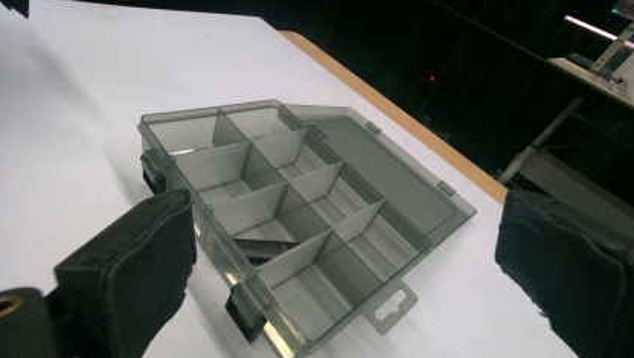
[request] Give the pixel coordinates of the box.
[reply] [276, 197]
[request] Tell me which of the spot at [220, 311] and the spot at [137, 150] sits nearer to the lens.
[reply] the spot at [220, 311]
